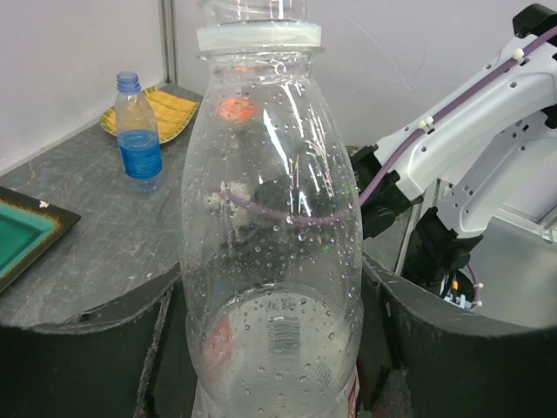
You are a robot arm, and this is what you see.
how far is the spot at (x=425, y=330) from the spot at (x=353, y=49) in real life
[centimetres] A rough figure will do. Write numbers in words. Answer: seventy-six centimetres
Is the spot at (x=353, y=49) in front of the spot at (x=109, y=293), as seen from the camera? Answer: no
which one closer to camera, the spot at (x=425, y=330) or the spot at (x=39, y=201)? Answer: the spot at (x=425, y=330)
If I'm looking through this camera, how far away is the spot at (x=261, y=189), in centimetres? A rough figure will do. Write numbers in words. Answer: eight centimetres
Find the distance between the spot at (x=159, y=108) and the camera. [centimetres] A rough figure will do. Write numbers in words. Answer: eighty centimetres
